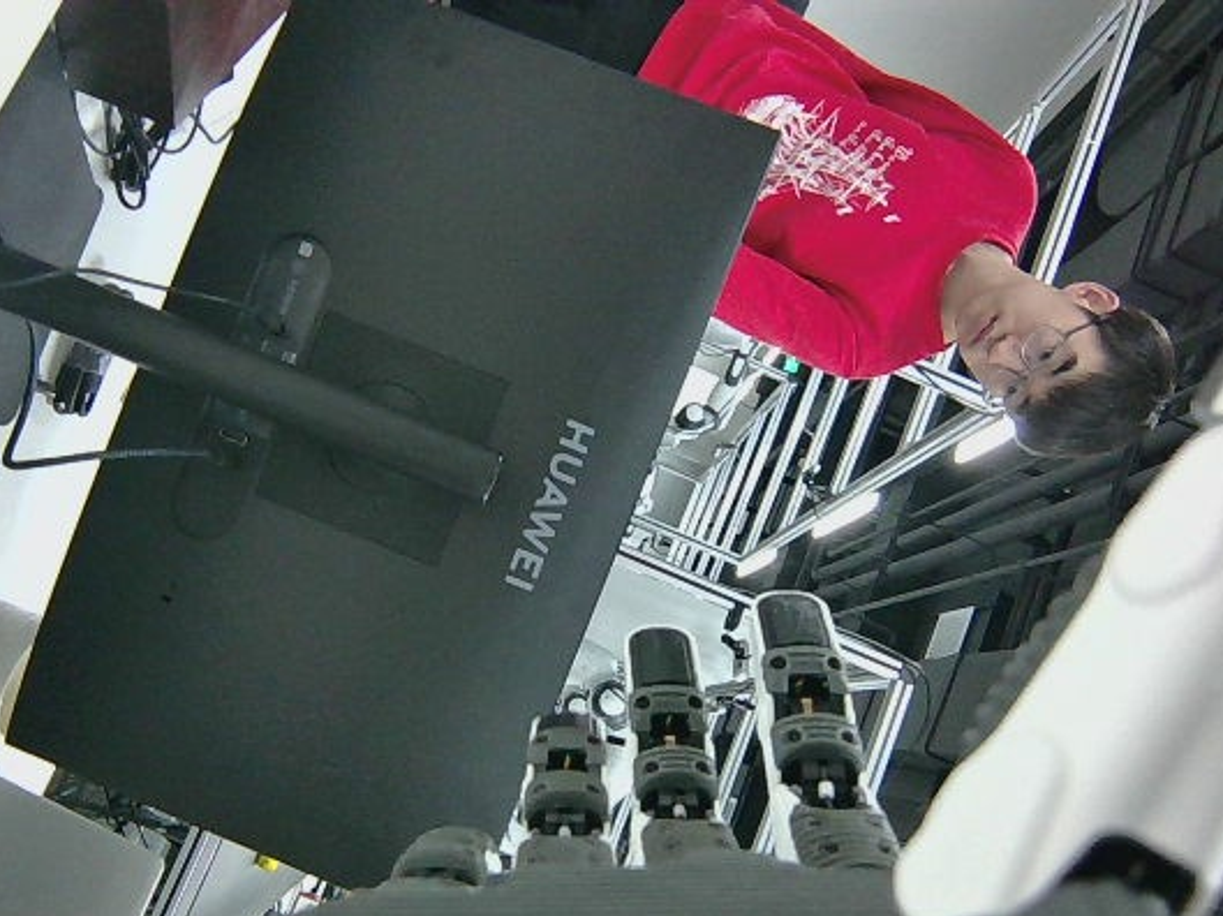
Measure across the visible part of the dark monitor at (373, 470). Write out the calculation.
True size ≈ 51.8 cm
Opposite edges: (229, 837), (540, 47)
Size in the image = √((540 − 229)² + (837 − 47)²) = 849 px
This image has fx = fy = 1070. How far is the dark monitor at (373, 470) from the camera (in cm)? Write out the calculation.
Depth = focal length × true size ÷ size in the image = 1070 × 51.8 ÷ 849 = 65.3 cm
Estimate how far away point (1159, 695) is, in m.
0.073
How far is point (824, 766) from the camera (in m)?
0.201
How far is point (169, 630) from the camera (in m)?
0.648
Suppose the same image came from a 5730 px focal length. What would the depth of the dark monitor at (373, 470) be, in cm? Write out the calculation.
Depth = focal length × true size ÷ size in the image = 5730 × 51.8 ÷ 849 = 349.6 cm
